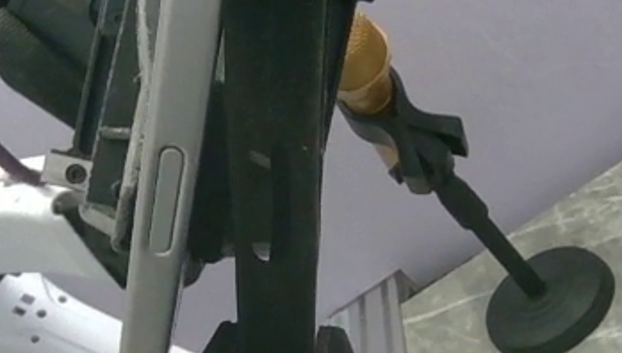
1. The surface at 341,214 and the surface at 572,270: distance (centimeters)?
approx. 25.3 centimeters
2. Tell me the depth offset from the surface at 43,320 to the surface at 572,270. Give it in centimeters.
approx. 11.3 centimeters
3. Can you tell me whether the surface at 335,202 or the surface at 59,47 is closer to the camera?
the surface at 59,47
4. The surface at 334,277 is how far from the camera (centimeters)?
approx. 82.4 centimeters
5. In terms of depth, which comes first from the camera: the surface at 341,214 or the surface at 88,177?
the surface at 88,177
